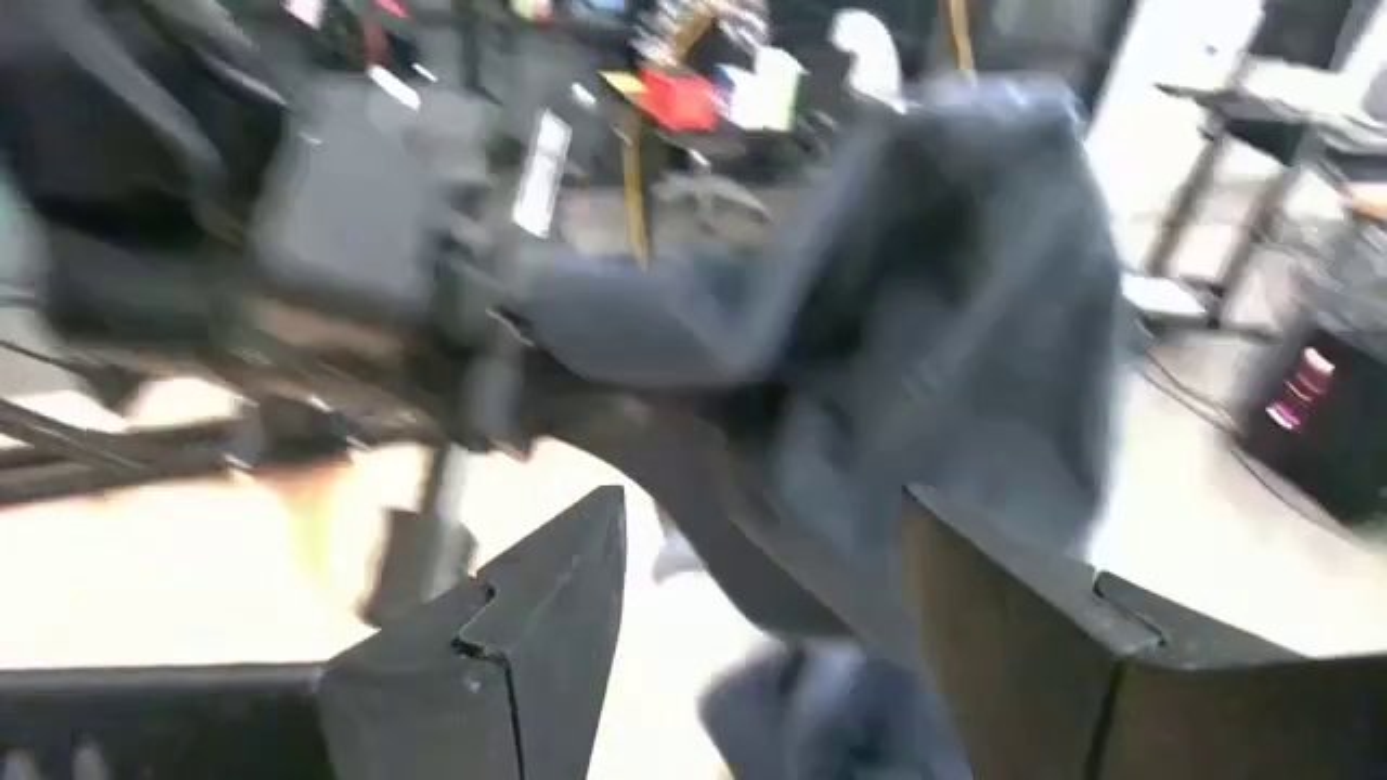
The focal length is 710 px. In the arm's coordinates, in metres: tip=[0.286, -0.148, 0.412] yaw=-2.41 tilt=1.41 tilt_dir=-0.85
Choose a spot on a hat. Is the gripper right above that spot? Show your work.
Hat: at (932, 369)
Going straight down, the gripper lands: below the picture
Offset right in the picture ≈ 0.054 m
Offset up in the picture ≈ 0.089 m
Picture right, in the arm's axes = (cos(yaw), sin(yaw)) = (cos(-2.41), sin(-2.41)) = (-0.744, -0.668)
Picture up, in the arm's axes = (-sin(yaw), cos(yaw)) = (0.668, -0.744)
Move = offset right × picture right + offset up × picture up = 0.054 × (-0.744, -0.668) + 0.089 × (0.668, -0.744) = (0.019, -0.102) m
New position = tip + move = (0.286, -0.148) + (0.019, -0.102) = (0.305, -0.250) m
Distance to move = √(0.019² + (-0.102)²) = 0.104 m
Lined up (within 0.02 m)? 0.104 ≥ 0.02, so no
